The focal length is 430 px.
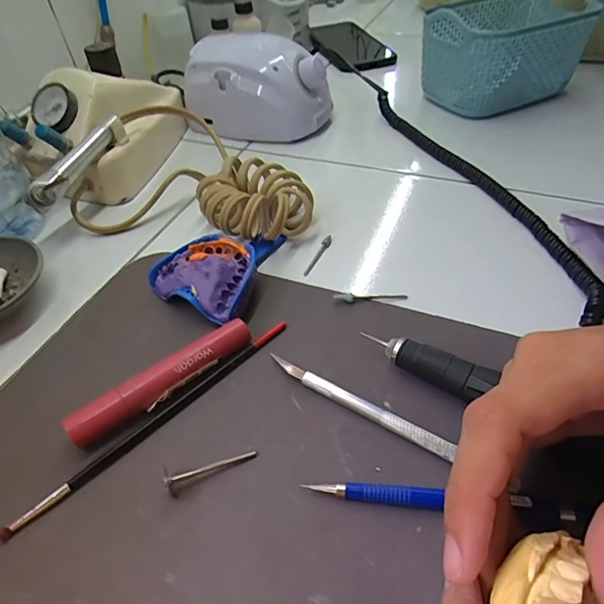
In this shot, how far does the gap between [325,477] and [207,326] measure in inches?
4.62

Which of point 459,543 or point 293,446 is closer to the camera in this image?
point 459,543

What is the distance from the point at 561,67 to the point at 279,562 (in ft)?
1.709

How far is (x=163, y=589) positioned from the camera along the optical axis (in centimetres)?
18.0

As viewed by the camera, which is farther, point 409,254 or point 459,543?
point 409,254

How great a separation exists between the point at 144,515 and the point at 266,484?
2.28 inches

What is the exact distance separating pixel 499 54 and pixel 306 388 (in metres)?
0.371

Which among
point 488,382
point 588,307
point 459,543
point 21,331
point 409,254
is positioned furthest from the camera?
point 409,254

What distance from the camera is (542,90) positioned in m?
0.469

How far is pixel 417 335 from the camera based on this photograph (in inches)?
10.03

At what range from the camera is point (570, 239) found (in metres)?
0.298

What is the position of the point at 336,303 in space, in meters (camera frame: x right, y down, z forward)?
(0.023, 0.001, 0.284)

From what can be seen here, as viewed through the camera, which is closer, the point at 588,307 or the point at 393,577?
the point at 393,577

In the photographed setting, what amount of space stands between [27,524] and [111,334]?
4.51 inches

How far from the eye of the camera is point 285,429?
227 mm

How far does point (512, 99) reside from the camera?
1.478 ft

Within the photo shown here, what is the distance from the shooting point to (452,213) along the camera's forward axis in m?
0.411

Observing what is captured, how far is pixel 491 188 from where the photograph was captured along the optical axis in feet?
1.186

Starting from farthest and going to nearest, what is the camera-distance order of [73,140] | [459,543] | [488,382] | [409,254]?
1. [409,254]
2. [73,140]
3. [488,382]
4. [459,543]

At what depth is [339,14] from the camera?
836 millimetres

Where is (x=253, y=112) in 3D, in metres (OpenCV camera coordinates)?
(-0.048, -0.190, 0.434)

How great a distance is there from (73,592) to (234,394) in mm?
110

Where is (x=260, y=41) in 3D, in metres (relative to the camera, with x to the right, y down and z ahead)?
(-0.041, -0.263, 0.436)
